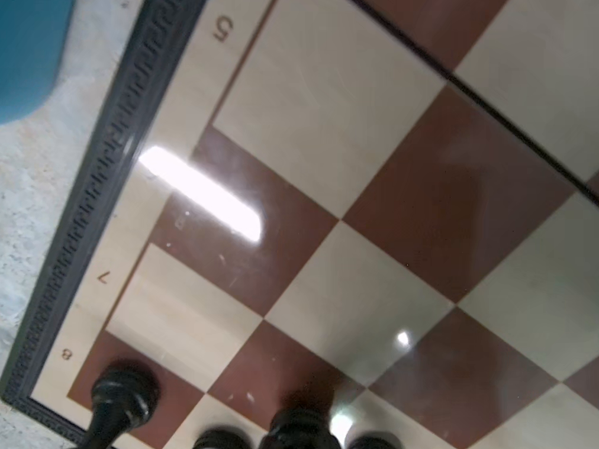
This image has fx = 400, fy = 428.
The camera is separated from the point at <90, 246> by 0.09 m.
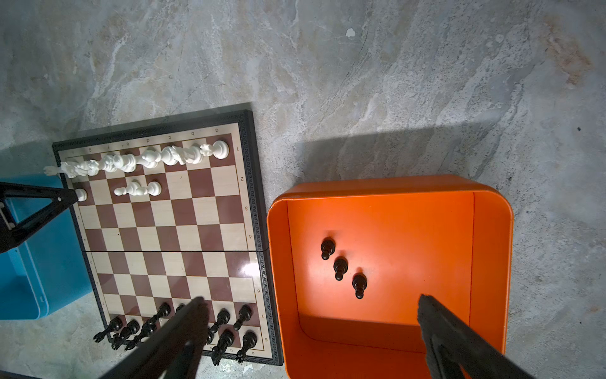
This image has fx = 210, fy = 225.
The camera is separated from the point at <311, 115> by 0.22 m.
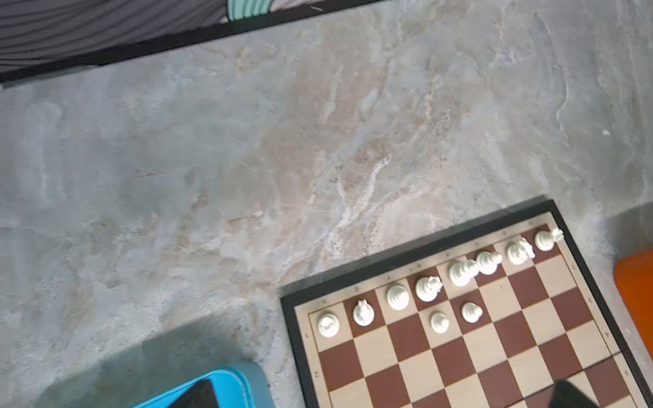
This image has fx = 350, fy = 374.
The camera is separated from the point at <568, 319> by 0.29 m.
